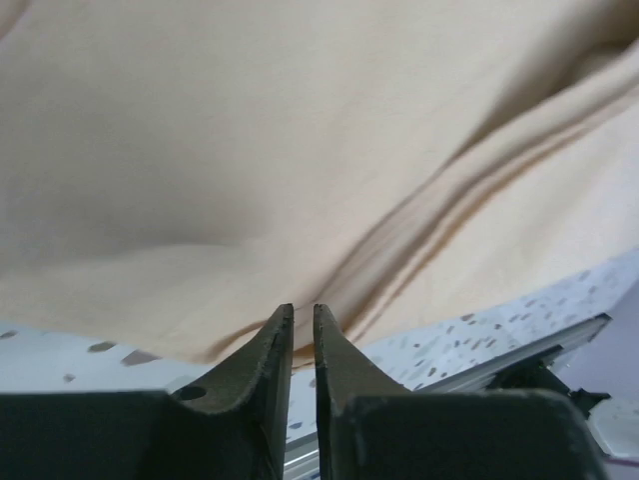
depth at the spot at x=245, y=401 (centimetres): 6.4
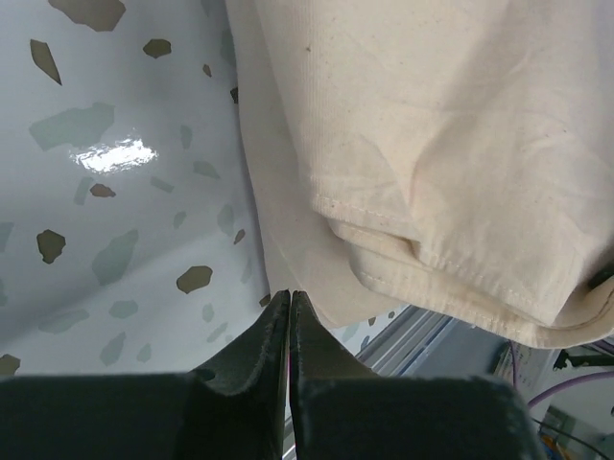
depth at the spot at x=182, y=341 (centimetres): 19.0
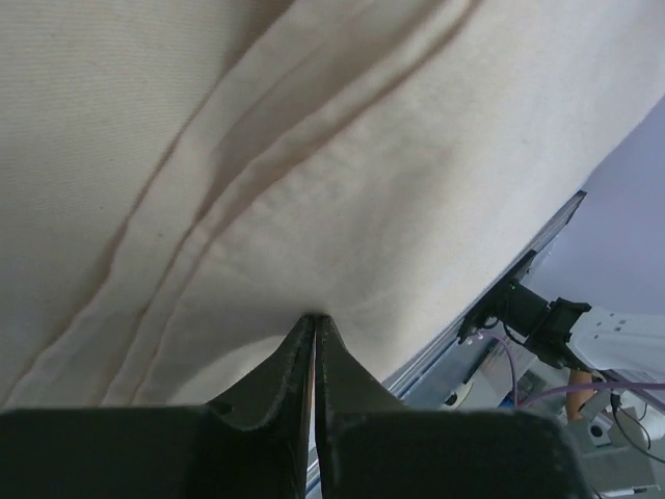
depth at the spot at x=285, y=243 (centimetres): 11.6
